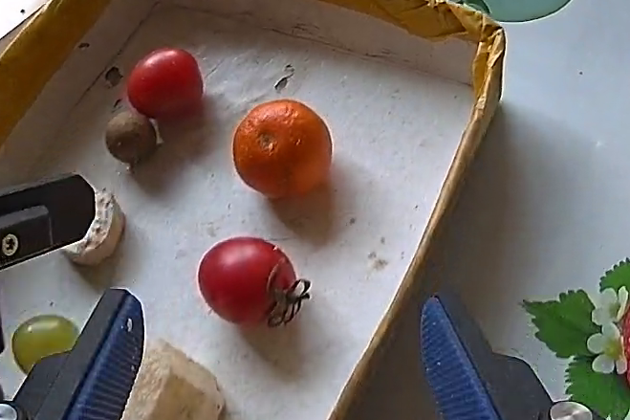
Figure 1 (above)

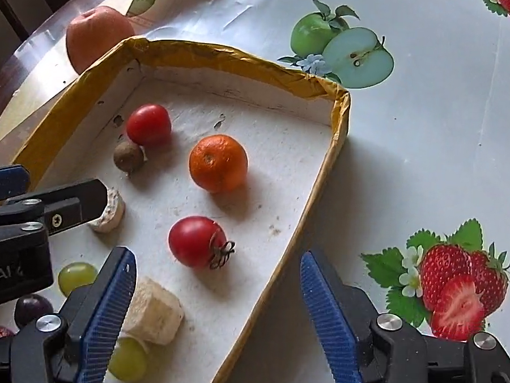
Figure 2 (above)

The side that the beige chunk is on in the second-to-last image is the left.
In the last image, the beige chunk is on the left.
